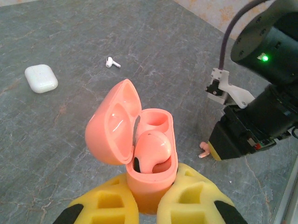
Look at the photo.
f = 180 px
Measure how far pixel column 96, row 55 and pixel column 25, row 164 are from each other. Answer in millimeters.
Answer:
~260 millimeters
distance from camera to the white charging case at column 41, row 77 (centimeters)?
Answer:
31.8 centimeters from the camera.
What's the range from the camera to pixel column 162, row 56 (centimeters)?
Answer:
Maybe 45.8 centimeters.
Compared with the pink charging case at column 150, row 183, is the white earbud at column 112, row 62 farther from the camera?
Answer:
Yep.
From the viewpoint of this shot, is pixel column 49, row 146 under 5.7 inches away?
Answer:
Nope.
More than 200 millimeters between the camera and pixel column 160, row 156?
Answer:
Nope.
